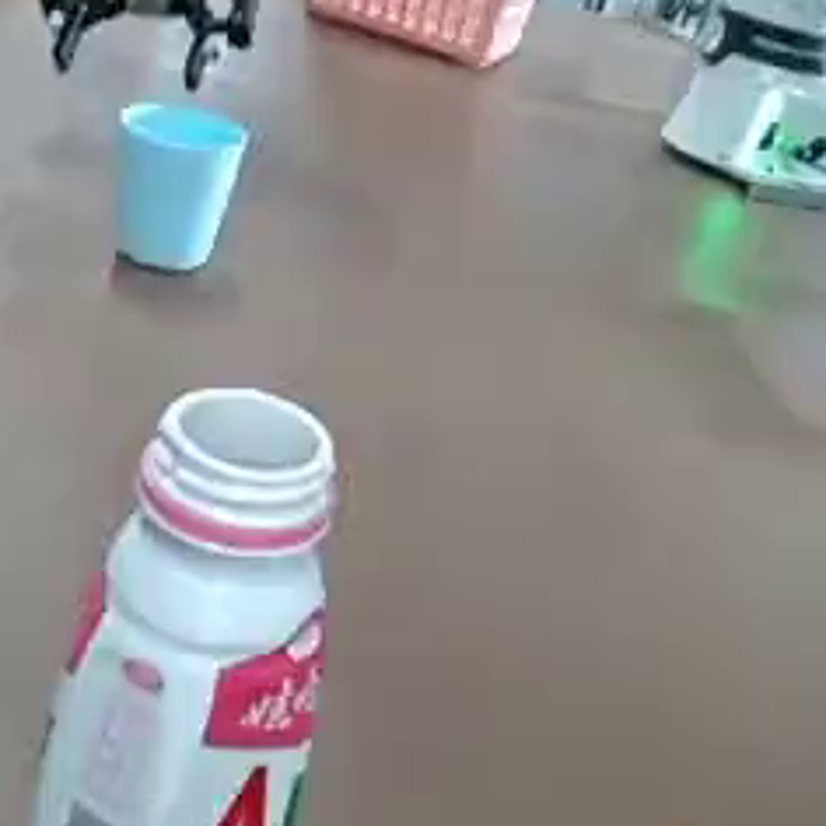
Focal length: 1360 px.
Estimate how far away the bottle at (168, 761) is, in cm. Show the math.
Actual span: about 5.9 cm
Edges: (46, 731), (301, 795)
Span in pixels = sqrt((301 - 46)^2 + (795 - 731)^2) = 263 px
Depth = focal length * actual span / span in pixels = 1360 * 5.9 / 263 = 30.5 cm
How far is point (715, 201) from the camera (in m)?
1.236
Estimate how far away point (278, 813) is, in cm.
30.7
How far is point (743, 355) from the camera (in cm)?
92.3
